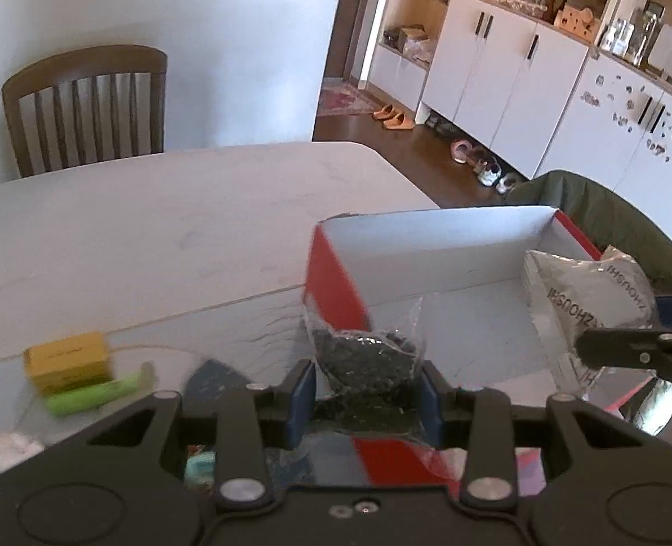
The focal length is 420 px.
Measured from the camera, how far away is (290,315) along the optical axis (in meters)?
0.38

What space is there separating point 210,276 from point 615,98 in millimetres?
1867

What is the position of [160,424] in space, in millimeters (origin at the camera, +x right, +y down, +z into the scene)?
(-38, 32, 80)

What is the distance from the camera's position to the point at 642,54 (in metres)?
1.41

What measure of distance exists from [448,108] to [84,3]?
210.8cm

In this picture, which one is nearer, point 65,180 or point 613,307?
point 613,307

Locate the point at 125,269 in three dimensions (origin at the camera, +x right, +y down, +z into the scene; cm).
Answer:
(-21.1, -0.3, 38.4)

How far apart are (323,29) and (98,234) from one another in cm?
107.1

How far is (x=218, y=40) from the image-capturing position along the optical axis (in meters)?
1.05

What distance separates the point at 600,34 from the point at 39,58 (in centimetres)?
214.2

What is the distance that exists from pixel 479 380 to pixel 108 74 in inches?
41.24

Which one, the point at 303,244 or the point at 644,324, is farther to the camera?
the point at 303,244

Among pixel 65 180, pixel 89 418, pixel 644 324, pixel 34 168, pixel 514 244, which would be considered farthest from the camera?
pixel 34 168

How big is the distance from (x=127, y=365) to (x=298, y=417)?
261mm

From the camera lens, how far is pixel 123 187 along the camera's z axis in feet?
1.56

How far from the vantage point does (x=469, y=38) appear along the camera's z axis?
205.1 cm

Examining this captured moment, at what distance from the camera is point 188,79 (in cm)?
108.9

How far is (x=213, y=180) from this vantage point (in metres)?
0.51

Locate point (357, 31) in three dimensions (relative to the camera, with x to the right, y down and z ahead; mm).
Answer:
(131, -1817, 2797)

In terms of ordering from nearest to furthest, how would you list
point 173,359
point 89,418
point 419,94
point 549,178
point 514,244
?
point 89,418 < point 173,359 < point 514,244 < point 549,178 < point 419,94

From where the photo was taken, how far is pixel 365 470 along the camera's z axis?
28.5cm

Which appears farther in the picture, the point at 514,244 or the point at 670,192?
the point at 670,192

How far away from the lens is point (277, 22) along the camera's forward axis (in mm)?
1090
